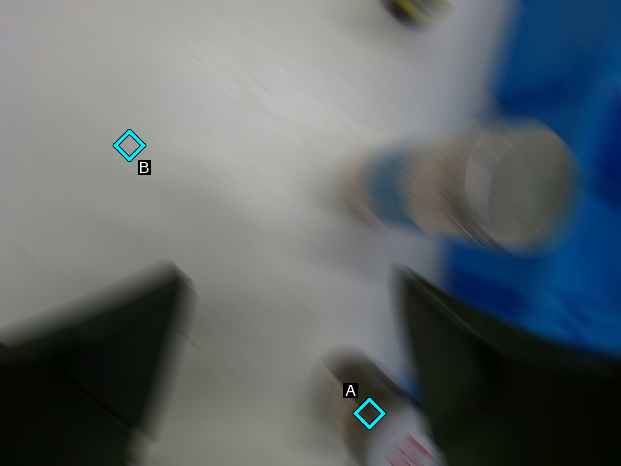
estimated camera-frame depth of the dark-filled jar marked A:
0.246 m
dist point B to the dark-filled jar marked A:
0.239 m
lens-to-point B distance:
0.257 m
